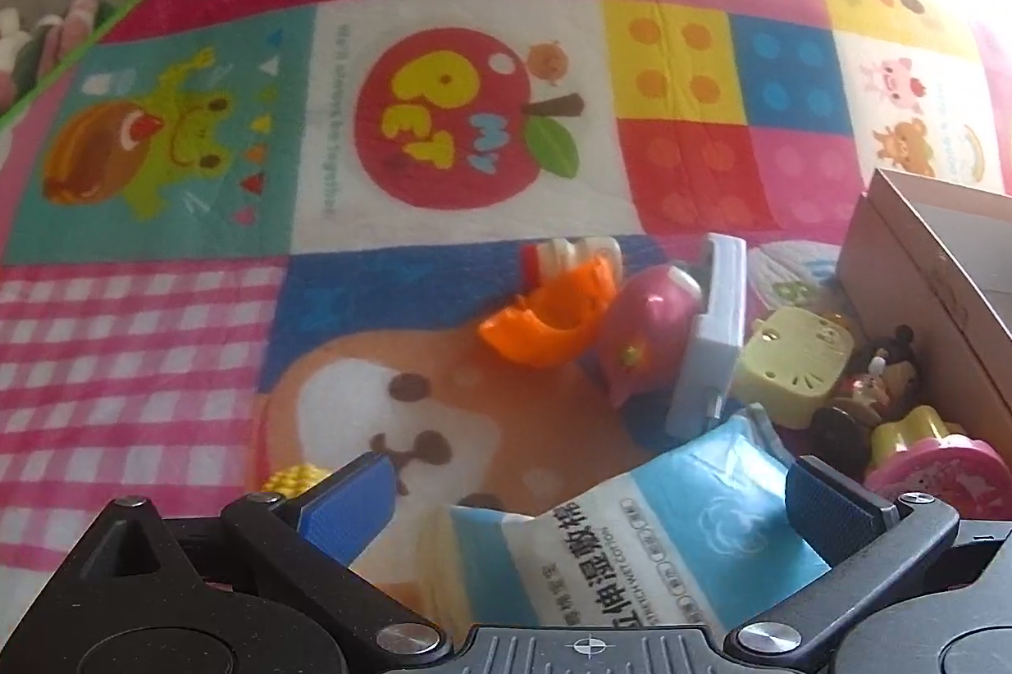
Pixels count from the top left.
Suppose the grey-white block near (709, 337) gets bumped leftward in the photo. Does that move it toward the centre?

yes

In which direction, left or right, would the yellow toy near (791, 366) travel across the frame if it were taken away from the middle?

right

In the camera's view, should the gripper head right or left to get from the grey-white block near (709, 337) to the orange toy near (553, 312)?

left

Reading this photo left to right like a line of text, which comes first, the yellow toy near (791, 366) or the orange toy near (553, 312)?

the orange toy

